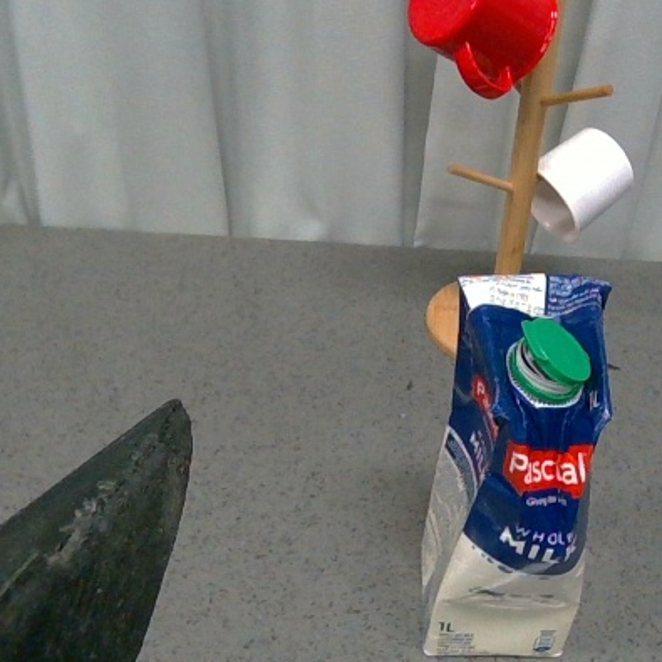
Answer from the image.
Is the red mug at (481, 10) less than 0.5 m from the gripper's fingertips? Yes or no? Yes.
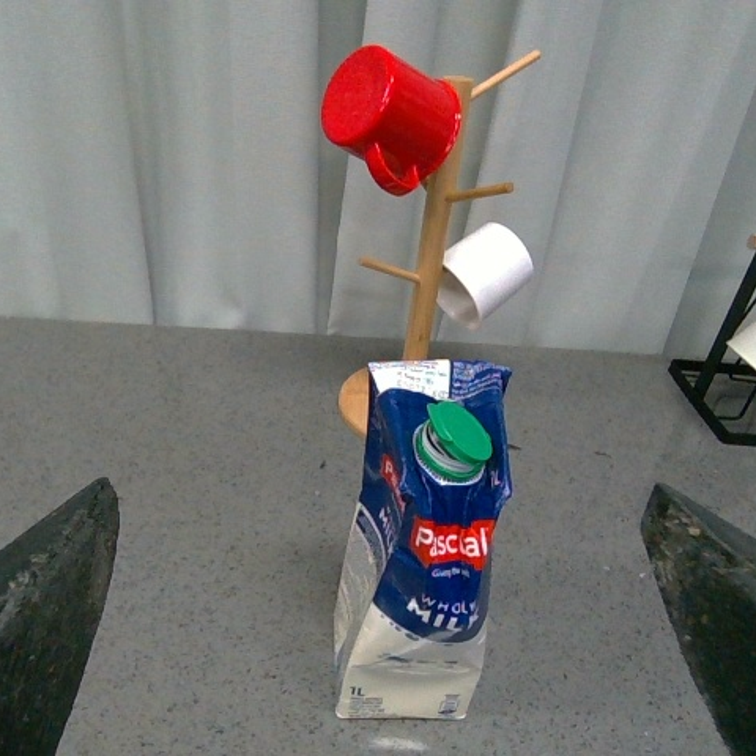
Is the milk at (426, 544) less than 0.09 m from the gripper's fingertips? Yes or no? No.
